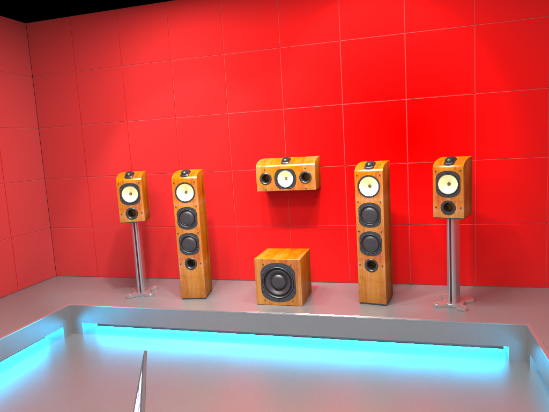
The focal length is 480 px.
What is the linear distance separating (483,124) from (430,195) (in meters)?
0.65

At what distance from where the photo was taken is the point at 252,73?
4.03 meters

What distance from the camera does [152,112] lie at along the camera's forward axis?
4.34 metres

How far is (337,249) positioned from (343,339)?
81 cm

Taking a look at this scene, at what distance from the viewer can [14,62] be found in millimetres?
4422

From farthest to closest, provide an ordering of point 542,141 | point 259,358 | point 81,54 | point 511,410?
1. point 81,54
2. point 542,141
3. point 259,358
4. point 511,410

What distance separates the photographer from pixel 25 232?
4.51 meters

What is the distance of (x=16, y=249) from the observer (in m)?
4.40

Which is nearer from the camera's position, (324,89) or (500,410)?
(500,410)

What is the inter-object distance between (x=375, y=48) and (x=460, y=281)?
198 centimetres

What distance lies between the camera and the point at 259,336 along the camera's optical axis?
12.0ft

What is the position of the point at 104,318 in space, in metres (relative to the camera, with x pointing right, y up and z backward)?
(-1.38, -0.91, -3.84)

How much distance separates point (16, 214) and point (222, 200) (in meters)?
1.94

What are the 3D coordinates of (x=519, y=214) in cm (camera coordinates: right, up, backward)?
(187, -7, -363)

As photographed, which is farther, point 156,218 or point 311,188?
point 156,218

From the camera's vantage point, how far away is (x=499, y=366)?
2.98 m

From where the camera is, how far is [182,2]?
4.12 m

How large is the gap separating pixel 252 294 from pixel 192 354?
73 centimetres

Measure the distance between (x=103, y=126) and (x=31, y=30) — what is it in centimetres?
118

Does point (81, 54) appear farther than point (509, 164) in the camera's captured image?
Yes

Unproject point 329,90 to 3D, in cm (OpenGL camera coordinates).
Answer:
(45, 94, -388)

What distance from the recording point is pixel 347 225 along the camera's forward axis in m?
4.01

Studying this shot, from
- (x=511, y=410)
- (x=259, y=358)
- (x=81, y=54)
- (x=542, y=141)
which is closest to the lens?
(x=511, y=410)
